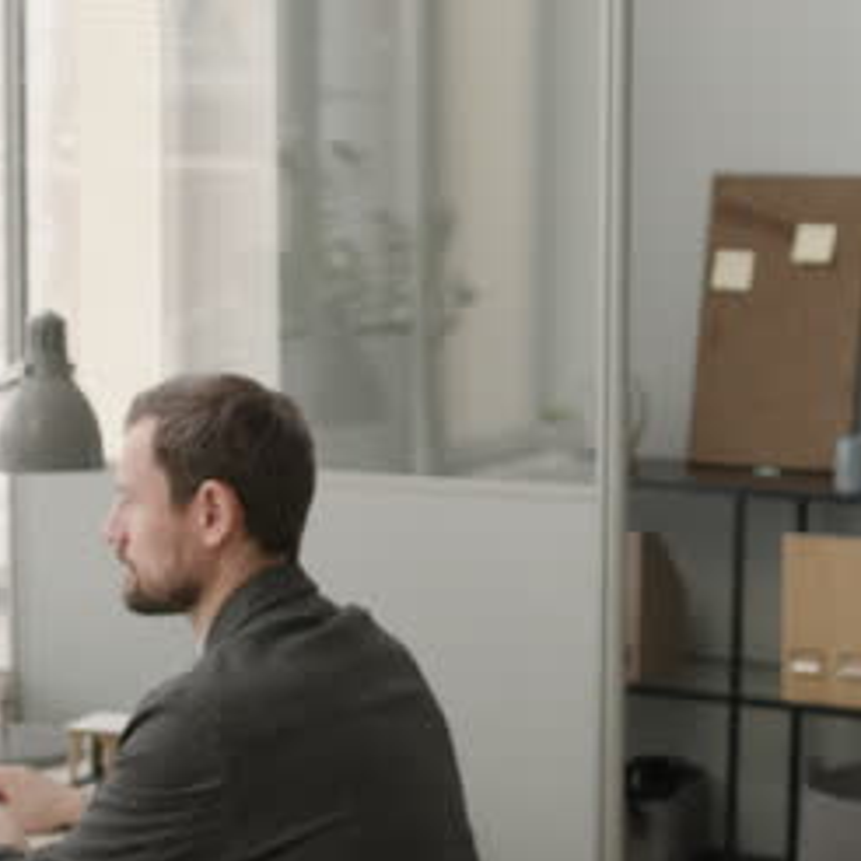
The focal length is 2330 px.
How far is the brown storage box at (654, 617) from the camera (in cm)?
463.7
